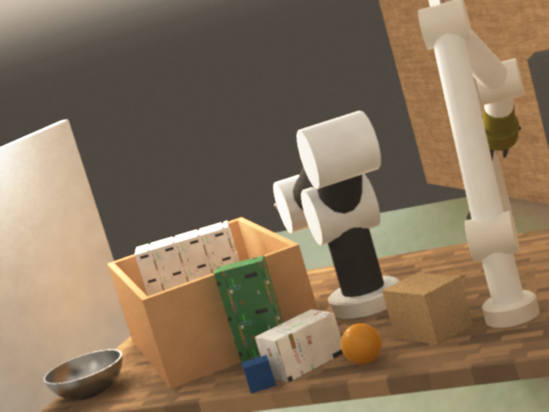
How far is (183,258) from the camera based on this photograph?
233.6cm

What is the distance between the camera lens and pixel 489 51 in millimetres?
2053

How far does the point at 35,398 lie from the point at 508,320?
41.43 inches

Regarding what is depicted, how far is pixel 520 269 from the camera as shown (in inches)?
87.03

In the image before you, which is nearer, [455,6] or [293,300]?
[455,6]

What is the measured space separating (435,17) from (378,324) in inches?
21.97

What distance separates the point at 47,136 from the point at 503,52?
3708 mm

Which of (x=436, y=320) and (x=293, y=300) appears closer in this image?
(x=436, y=320)

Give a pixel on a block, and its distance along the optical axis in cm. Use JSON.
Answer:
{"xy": [258, 374], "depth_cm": 196.9}

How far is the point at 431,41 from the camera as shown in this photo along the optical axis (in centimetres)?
195.7

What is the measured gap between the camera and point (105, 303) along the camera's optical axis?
276.5 centimetres

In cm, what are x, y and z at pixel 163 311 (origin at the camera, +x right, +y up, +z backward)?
(-19.5, -18.5, -209.4)

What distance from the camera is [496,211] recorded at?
1.916 m

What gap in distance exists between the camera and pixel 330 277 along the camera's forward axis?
2.522 m

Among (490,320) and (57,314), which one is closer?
(490,320)

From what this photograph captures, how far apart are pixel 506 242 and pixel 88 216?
3.873 ft

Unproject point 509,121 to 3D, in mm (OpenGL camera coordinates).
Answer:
(435, 156, -2200)

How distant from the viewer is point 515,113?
19.745ft
